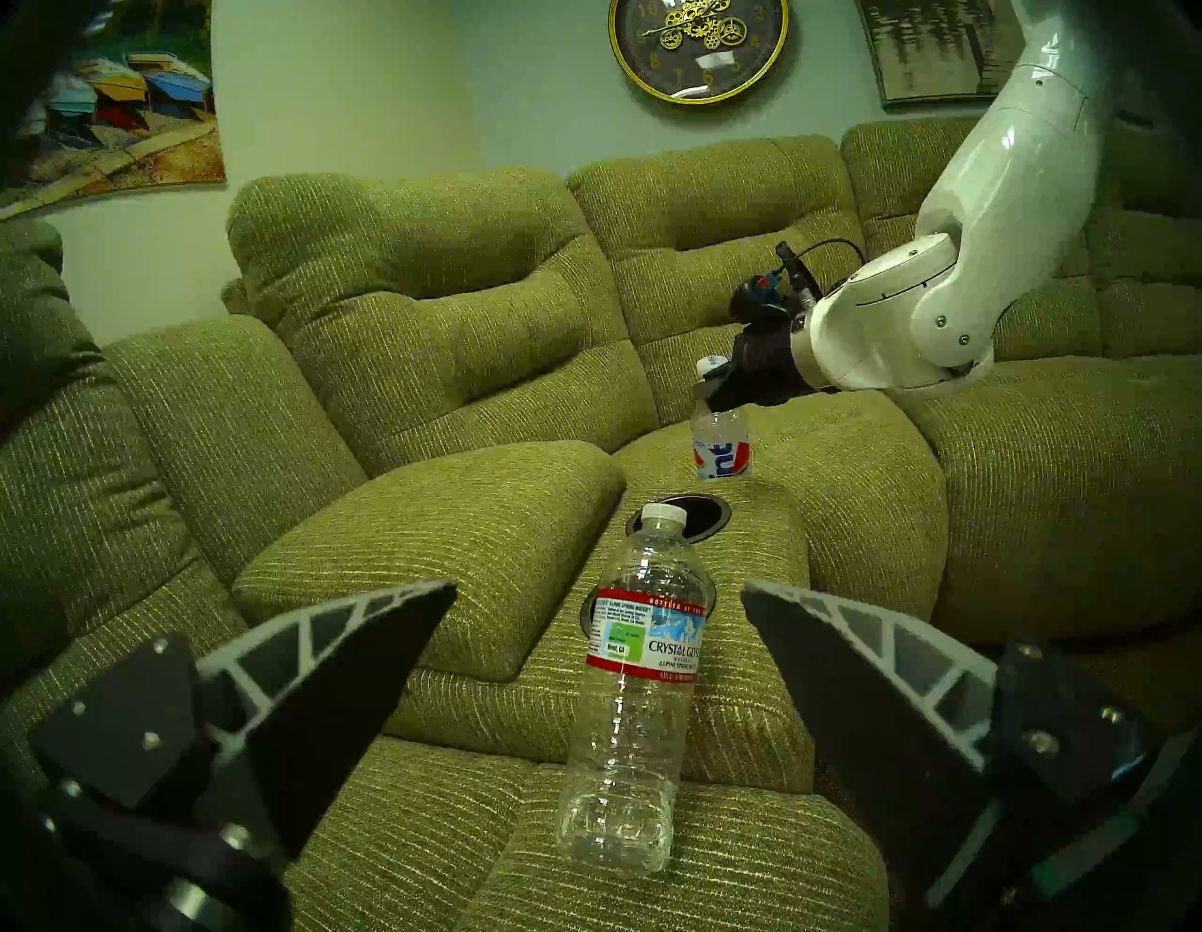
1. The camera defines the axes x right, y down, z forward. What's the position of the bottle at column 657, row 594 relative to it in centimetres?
3.1, 6.7, 23.3
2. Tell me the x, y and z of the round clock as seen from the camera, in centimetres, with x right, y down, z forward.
29.1, -135.6, 129.4
